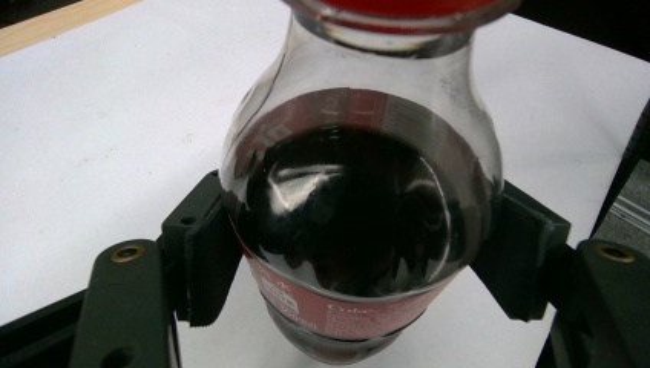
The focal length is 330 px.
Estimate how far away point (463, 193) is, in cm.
7.3
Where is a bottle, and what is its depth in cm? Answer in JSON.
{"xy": [362, 180], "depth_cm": 6.8}
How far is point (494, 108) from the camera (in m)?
0.303
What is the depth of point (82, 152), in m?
0.254
